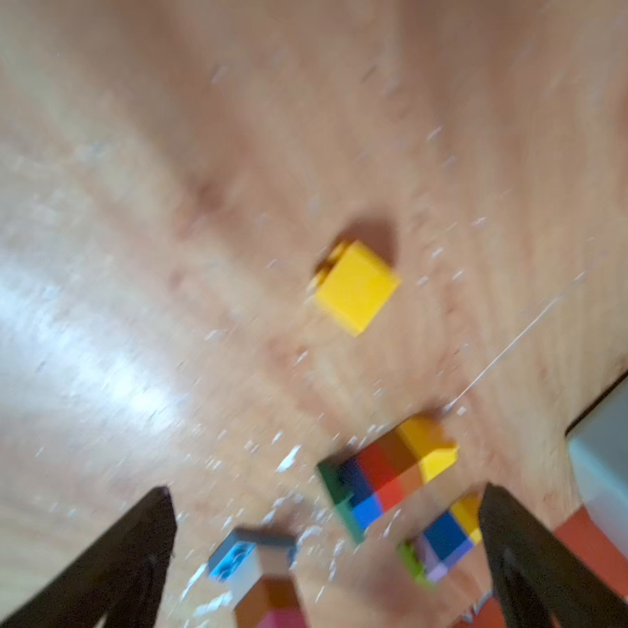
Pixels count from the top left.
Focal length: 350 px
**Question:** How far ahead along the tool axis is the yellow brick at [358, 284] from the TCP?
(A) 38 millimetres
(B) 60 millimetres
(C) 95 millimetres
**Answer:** C

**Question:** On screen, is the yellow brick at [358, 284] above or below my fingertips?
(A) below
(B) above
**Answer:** B

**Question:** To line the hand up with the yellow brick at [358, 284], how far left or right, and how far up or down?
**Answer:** 17 millimetres right; 19 millimetres up.

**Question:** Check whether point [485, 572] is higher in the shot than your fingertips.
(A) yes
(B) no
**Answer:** B

